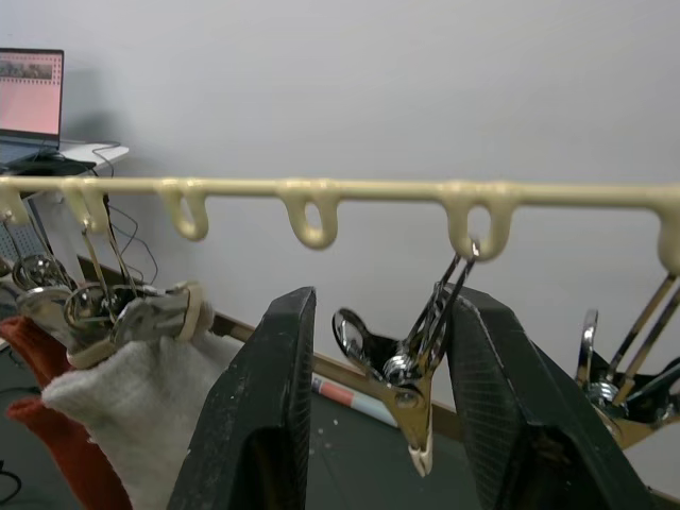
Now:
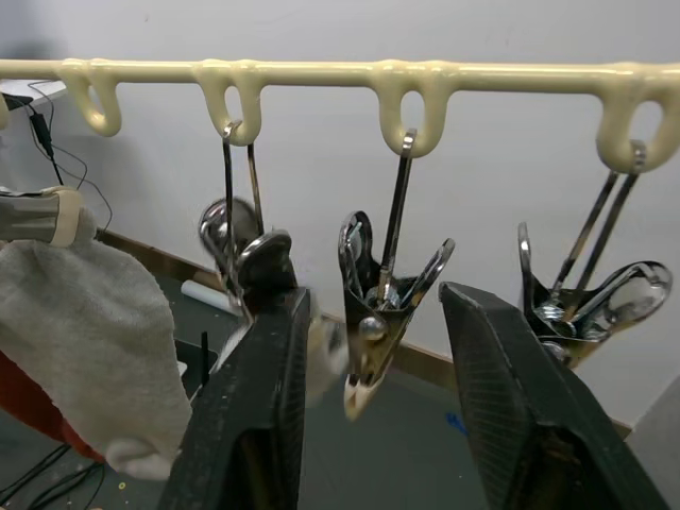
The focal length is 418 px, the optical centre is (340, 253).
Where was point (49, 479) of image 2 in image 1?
out of view
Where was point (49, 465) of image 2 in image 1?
out of view
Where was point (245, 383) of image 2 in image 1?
on the gripper
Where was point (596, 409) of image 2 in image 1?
on the gripper
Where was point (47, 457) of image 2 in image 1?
out of view
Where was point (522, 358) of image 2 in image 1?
on the gripper
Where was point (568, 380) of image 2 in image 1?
on the gripper
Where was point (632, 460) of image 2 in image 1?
on the gripper
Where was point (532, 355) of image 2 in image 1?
on the gripper
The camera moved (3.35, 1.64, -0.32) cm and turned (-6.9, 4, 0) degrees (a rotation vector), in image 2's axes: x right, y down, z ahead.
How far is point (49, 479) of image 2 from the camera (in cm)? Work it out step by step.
In image 1: out of view, so can't triangulate
Estimated depth ≈ 85.5 cm
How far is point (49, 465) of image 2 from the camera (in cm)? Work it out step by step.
In image 1: out of view, so can't triangulate
Estimated depth ≈ 87.3 cm
